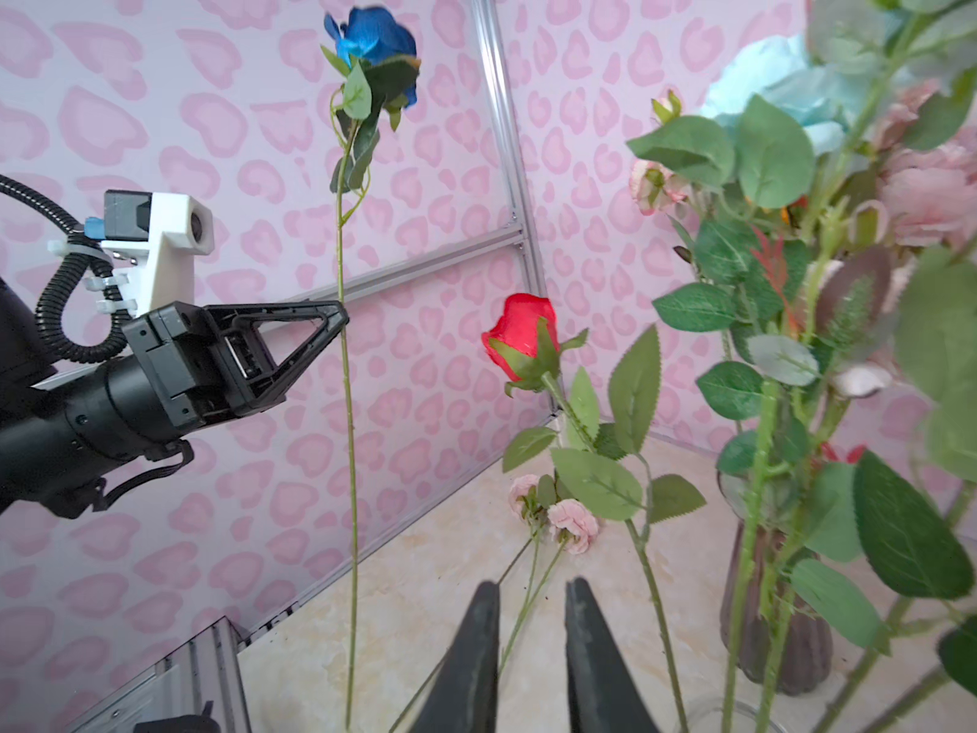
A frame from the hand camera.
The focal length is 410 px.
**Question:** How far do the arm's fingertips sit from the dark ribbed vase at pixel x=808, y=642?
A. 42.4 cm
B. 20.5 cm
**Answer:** A

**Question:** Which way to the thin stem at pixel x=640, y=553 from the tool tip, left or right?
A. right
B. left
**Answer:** A

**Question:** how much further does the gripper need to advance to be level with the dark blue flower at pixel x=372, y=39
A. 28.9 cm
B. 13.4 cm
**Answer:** A

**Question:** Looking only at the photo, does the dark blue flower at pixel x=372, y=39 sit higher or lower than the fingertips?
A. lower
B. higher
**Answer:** B

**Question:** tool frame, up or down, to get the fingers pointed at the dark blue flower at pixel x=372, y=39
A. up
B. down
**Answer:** A

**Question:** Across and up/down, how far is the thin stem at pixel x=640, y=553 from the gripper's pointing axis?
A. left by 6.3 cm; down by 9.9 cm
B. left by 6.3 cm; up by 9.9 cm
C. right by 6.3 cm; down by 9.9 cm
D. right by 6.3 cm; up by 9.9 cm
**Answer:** C

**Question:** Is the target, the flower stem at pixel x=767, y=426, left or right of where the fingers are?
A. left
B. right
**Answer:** B

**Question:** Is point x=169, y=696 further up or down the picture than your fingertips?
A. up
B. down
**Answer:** B

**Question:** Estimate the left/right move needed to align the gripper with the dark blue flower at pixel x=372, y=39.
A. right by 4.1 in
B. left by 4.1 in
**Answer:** B

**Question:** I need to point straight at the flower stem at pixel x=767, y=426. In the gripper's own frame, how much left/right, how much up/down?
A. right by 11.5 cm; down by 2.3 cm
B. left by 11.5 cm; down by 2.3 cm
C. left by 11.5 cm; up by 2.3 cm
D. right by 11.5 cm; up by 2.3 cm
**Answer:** A

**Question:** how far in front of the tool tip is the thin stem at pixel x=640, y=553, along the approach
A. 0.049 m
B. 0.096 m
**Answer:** B

